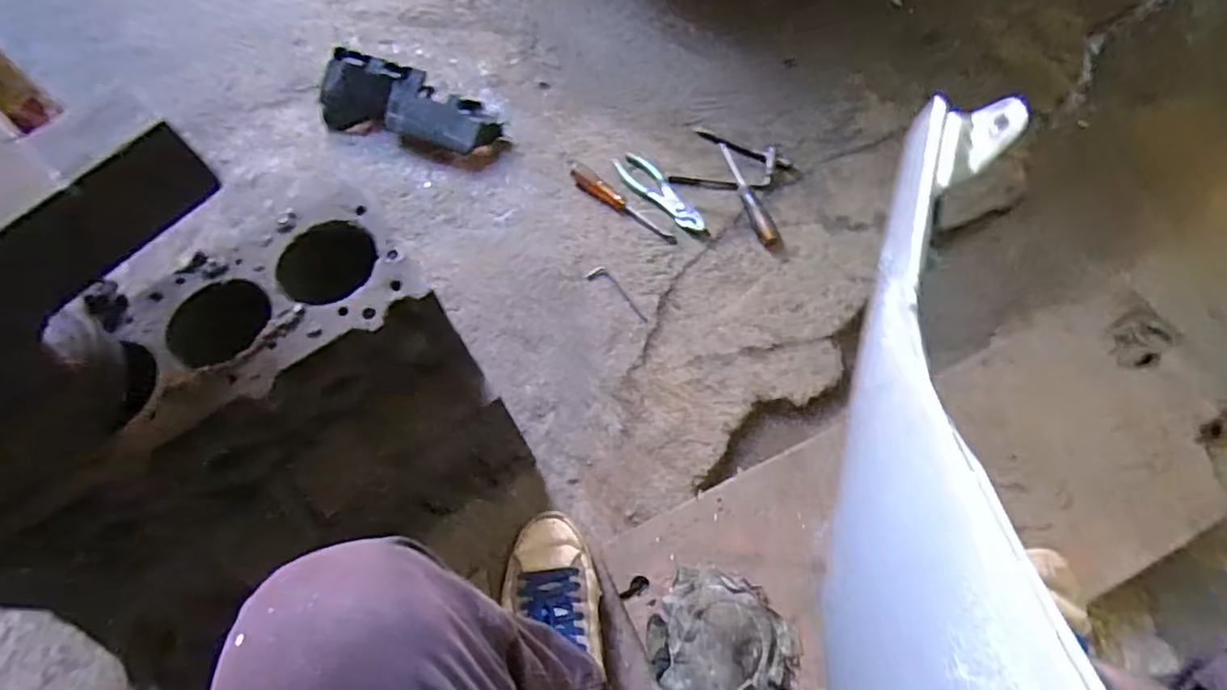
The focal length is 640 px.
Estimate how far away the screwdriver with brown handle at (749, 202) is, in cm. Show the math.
Edge pixels: (721, 142), (774, 248)
True size across the line of sight: about 17.9 cm
Apparent size = sqrt((774 - 721)^2 + (248 - 142)^2) = 119 px
Depth = focal length * true size / apparent size = 640 * 17.9 / 119 = 96.3 cm
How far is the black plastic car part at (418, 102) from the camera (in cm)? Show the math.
Edge pixels: (321, 83), (503, 136)
True size across the line of sight: about 31.5 cm
Apparent size = sqrt((503 - 321)^2 + (136 - 83)^2) = 190 px
Depth = focal length * true size / apparent size = 640 * 31.5 / 190 = 106.1 cm
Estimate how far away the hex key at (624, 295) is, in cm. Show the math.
Edge pixels: (585, 274), (649, 322)
True size across the line of sight: about 11.2 cm
Apparent size = sqrt((649 - 585)^2 + (322 - 274)^2) = 80 px
Depth = focal length * true size / apparent size = 640 * 11.2 / 80 = 89.6 cm
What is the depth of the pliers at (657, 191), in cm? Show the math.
Edge pixels: (615, 159), (706, 234)
True size across the line of sight: about 18.1 cm
Apparent size = sqrt((706 - 615)^2 + (234 - 159)^2) = 118 px
Depth = focal length * true size / apparent size = 640 * 18.1 / 118 = 98.2 cm
